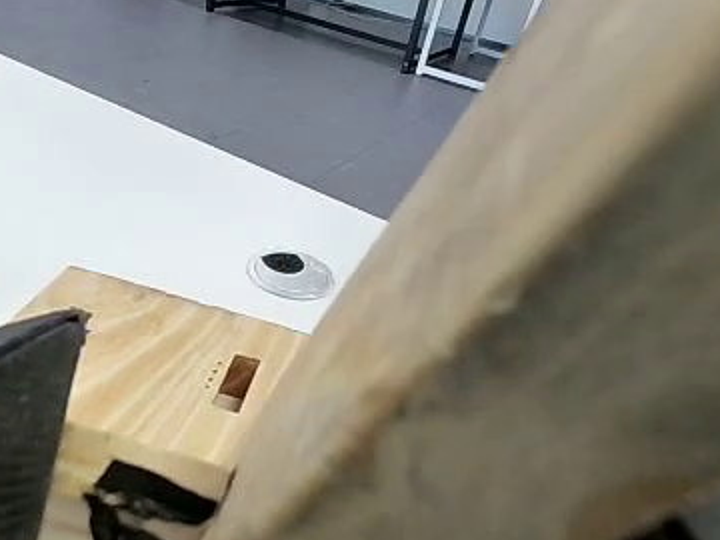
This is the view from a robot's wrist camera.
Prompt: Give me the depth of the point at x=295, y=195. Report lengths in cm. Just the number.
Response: 44

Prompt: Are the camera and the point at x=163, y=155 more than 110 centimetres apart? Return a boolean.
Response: False

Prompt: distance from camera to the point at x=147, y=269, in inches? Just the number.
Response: 13

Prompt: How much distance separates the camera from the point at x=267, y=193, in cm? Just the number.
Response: 43

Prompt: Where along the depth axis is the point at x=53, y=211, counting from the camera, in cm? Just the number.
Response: 36

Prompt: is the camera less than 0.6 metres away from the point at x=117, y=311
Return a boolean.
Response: True

